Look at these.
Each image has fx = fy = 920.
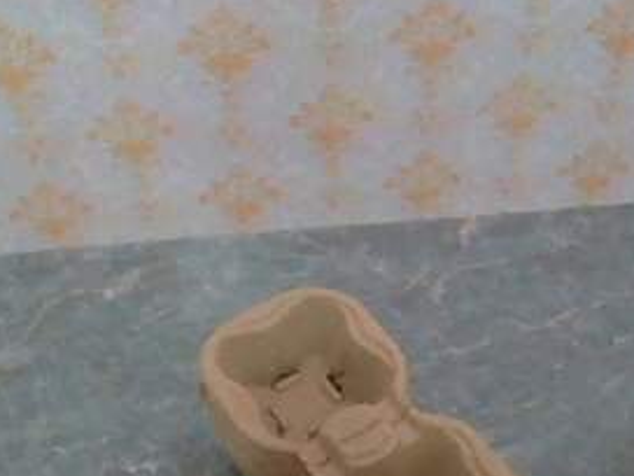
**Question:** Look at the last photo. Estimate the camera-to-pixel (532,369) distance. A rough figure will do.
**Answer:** about 63 cm

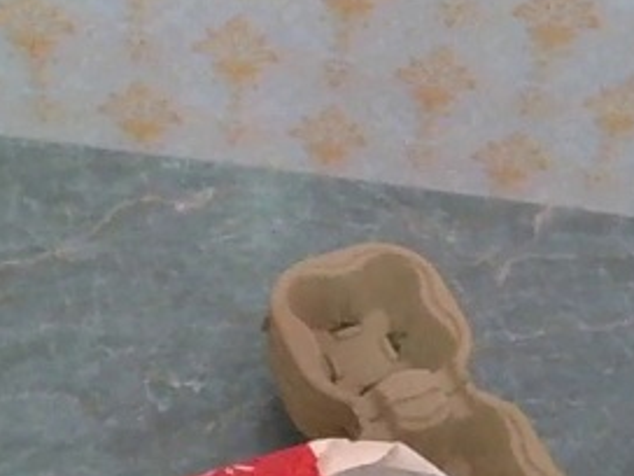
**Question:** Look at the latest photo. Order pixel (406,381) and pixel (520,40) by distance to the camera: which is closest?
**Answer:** pixel (406,381)

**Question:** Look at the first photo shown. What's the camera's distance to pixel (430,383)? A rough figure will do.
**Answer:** about 62 cm

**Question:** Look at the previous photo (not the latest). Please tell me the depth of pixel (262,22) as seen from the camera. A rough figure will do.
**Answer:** about 64 cm

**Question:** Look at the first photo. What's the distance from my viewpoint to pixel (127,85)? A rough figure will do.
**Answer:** about 66 cm

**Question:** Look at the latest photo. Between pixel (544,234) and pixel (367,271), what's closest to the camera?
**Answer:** pixel (367,271)

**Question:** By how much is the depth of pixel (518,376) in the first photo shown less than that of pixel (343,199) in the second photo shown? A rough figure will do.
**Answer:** 10 cm

